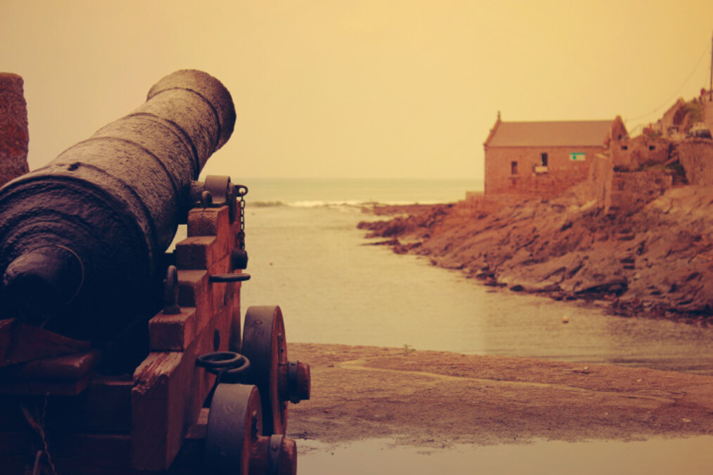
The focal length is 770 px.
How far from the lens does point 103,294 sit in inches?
144

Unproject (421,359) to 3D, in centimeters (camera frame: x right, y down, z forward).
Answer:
(82, 155, 966)

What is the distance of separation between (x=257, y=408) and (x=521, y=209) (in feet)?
121

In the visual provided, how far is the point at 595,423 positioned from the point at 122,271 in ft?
15.8

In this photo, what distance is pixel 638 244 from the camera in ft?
81.0

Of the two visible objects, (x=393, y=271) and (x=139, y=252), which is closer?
(x=139, y=252)

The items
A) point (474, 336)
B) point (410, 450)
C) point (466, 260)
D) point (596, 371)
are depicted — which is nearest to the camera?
point (410, 450)

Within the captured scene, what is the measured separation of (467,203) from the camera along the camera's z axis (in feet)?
160

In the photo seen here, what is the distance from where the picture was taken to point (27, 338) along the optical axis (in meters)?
3.37

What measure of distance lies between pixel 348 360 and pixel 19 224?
21.1 feet

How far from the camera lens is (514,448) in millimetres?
6121

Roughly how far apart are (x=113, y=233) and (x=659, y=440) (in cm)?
487

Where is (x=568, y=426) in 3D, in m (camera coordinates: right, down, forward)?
(1.87, 1.67, 6.75)

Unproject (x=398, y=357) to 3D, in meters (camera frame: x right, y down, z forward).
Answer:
(0.53, 1.54, 9.81)

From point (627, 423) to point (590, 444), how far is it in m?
0.83

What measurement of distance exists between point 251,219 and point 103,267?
73.1 meters

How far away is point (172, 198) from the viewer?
450 cm

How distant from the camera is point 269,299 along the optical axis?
23.0 metres

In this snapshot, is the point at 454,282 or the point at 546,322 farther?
the point at 454,282

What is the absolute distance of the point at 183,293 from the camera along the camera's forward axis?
12.9 feet

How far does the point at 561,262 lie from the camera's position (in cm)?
2569

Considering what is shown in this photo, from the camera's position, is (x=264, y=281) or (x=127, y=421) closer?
(x=127, y=421)

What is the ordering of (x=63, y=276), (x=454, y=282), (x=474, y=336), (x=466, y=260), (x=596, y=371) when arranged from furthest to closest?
(x=466, y=260) → (x=454, y=282) → (x=474, y=336) → (x=596, y=371) → (x=63, y=276)
